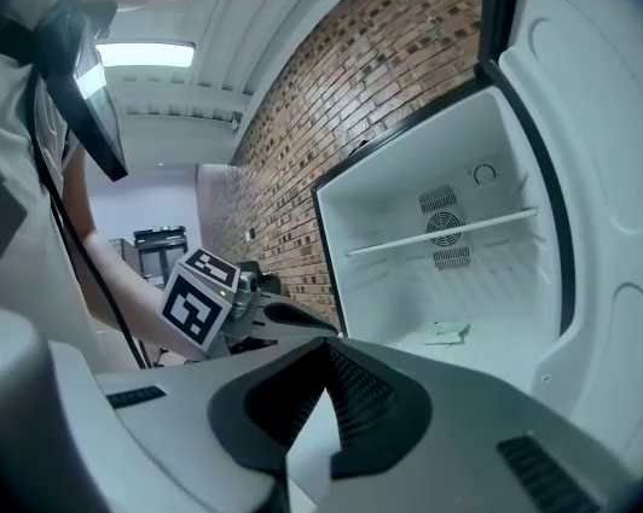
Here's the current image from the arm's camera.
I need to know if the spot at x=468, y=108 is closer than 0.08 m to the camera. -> No
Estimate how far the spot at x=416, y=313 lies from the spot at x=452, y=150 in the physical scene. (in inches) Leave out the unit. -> 16.0
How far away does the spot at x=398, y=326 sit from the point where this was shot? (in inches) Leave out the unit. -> 18.7
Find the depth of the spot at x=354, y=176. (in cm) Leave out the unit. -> 33.4
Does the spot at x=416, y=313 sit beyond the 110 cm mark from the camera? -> No
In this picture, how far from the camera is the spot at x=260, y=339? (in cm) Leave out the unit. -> 16.7
